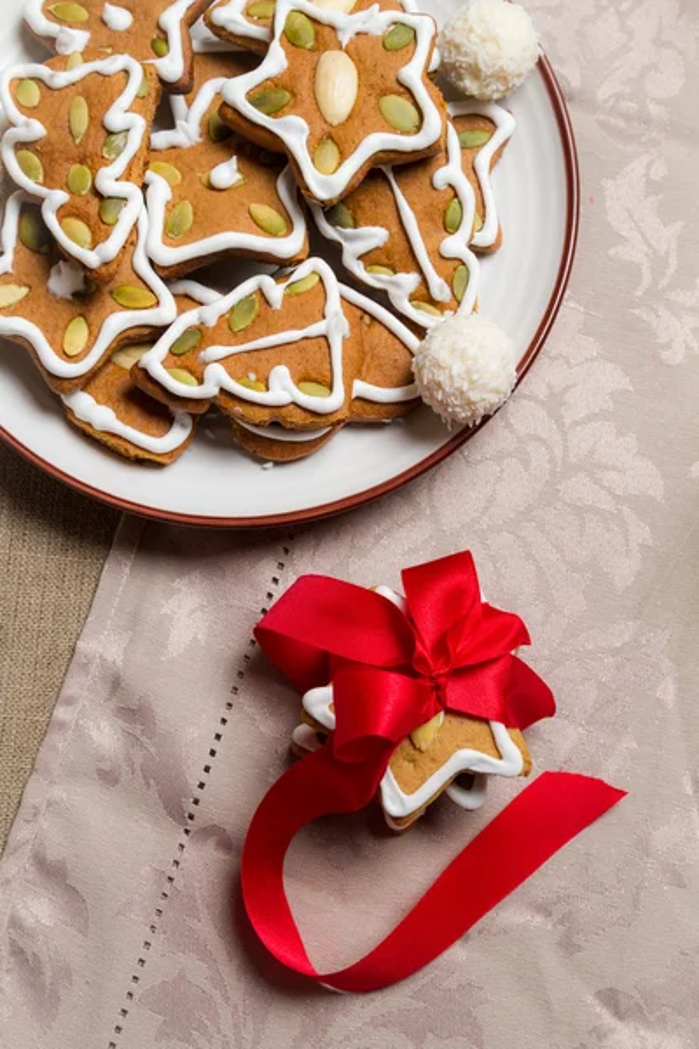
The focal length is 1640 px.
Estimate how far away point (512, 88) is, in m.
0.461
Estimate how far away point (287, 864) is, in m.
0.489
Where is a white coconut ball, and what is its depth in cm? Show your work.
Pixel: (465, 369)
Opposite edges: (456, 422), (476, 313)
Span in the image = sqrt((476 - 456)^2 + (422 - 313)^2) = 111 px
True span: about 3.0 cm
Distance = focal length * true span / span in the image = 1640 * 3.0 / 111 = 44.3 cm
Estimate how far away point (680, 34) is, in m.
0.495
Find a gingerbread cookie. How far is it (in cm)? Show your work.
Pixel: (283, 361)
Opposite edges: (133, 371), (409, 361)
Span in the image = sqrt((409 - 133)^2 + (371 - 361)^2) = 276 px
True span: about 7.6 cm
Distance = focal length * true span / span in the image = 1640 * 7.6 / 276 = 45.2 cm
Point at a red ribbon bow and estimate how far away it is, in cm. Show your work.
Pixel: (378, 721)
Opposite edges: (395, 979), (413, 570)
Span in the image = sqrt((413 - 395)^2 + (979 - 570)^2) = 409 px
True span: about 11.5 cm
Distance = focal length * true span / span in the image = 1640 * 11.5 / 409 = 46.1 cm
